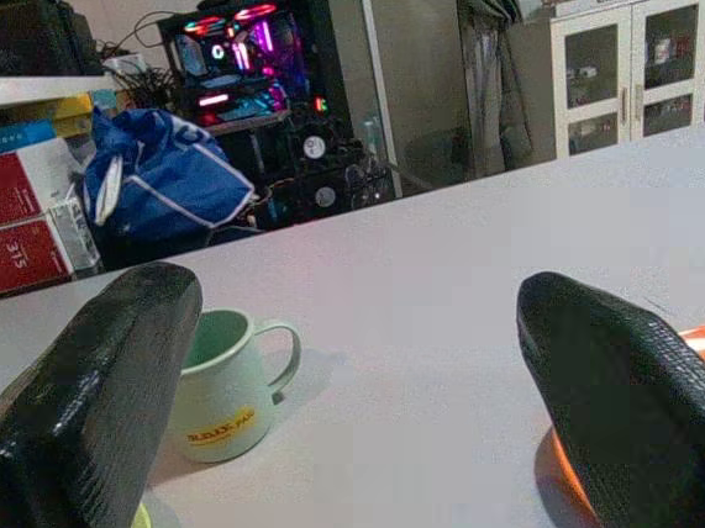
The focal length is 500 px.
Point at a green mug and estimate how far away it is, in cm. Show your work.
Position in the image: (227, 376)
Opposite edges: (207, 463), (255, 324)
Size in pixels = sqrt((255 - 207)^2 + (463 - 324)^2) = 147 px
Physical size ≈ 9.6 cm
Distance from the camera = focal length * physical size / size in pixels = 500 * 9.6 / 147 = 32.7 cm
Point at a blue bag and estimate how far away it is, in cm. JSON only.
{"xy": [159, 186], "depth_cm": 82.8}
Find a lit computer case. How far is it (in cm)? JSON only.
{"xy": [247, 57], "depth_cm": 126.1}
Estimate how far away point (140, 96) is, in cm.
122.7
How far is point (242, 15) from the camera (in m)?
1.20
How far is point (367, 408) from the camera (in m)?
0.35
